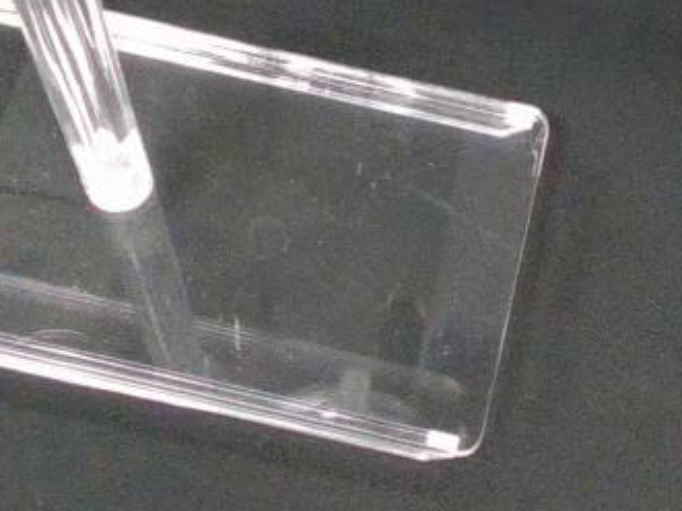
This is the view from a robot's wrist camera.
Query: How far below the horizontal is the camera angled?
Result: 64 deg.
